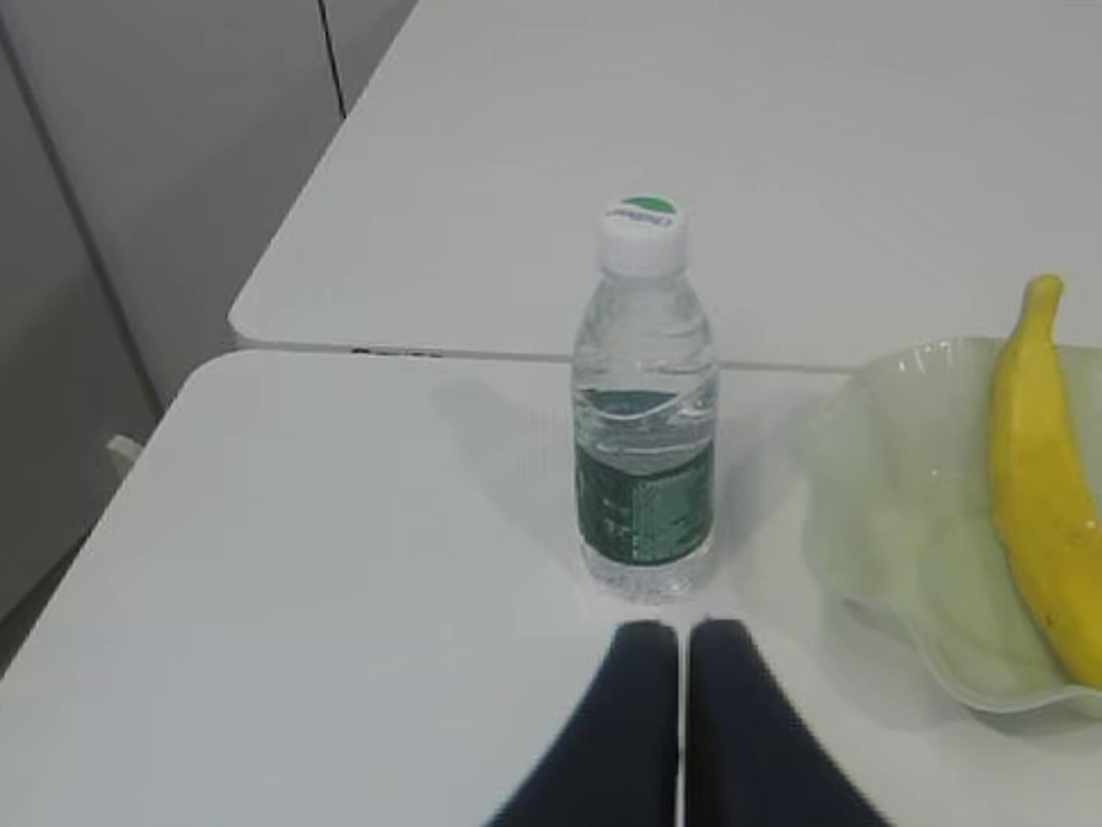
Checking: how far is the banana from my camera right now in centimetres? Answer in JSON.
Answer: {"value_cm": 44.2}
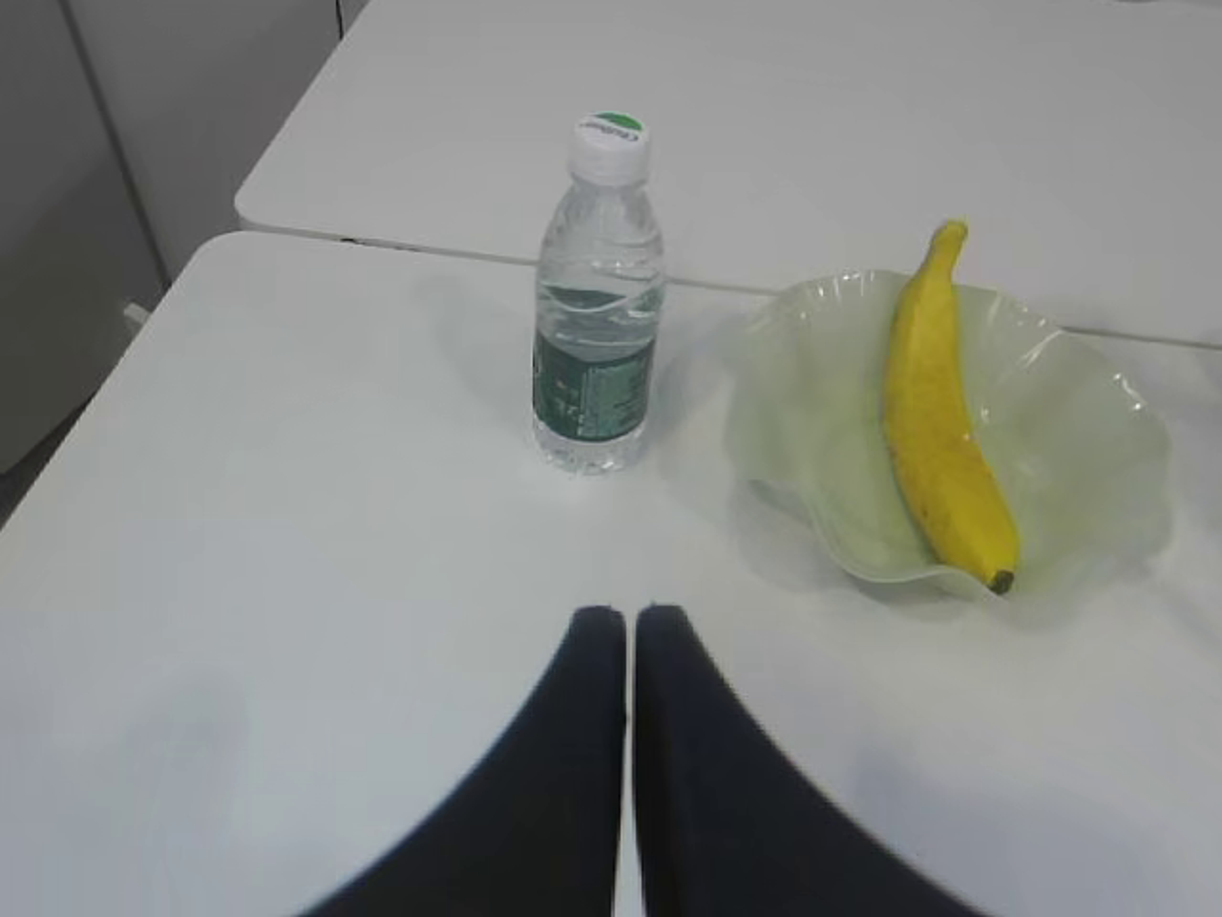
Checking: how far is the banana from my camera right now in centimetres? Answer in JSON.
Answer: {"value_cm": 42.3}
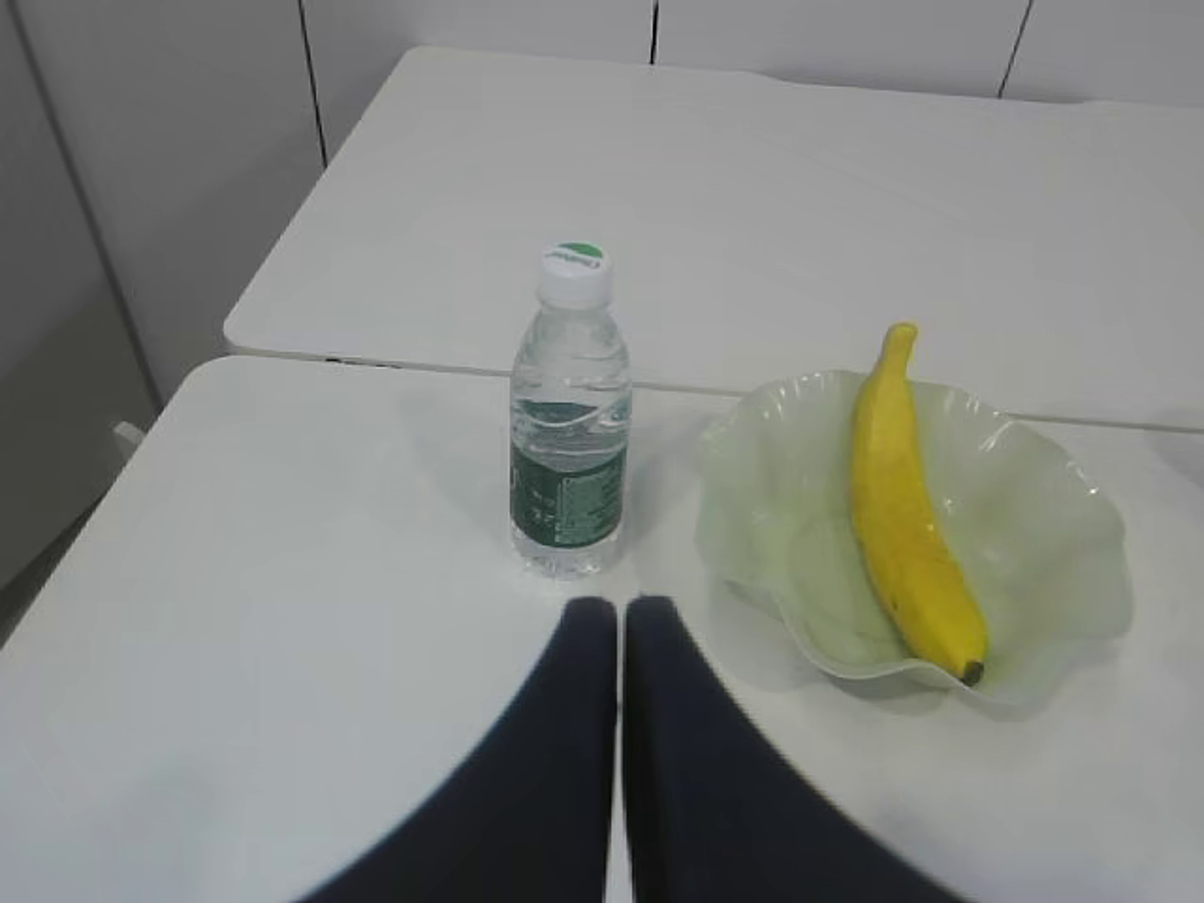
Checking: how far is the green label near <561, 508> from my camera right now in centimetres? Answer in JSON.
Answer: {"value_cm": 43.7}
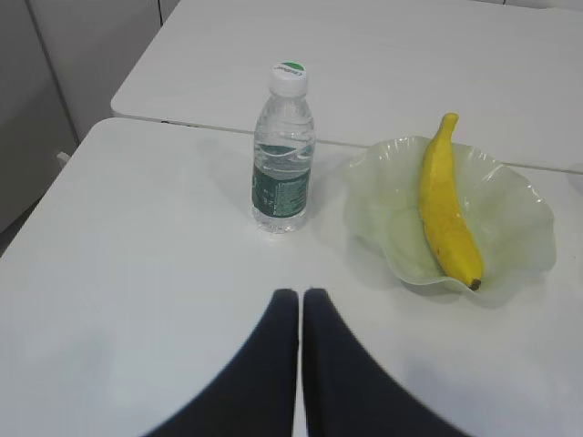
Checking: how far is the banana from my camera right now in centimetres? Answer in JSON.
Answer: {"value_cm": 42.5}
